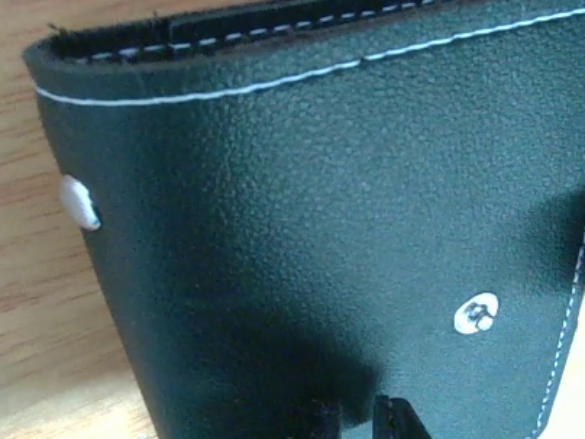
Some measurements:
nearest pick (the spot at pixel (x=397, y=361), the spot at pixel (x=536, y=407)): The spot at pixel (x=397, y=361).
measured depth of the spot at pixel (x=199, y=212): 6.3 cm.
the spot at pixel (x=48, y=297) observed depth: 8.0 cm.
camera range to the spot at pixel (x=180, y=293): 7.0 cm.
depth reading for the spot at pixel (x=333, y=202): 6.9 cm.
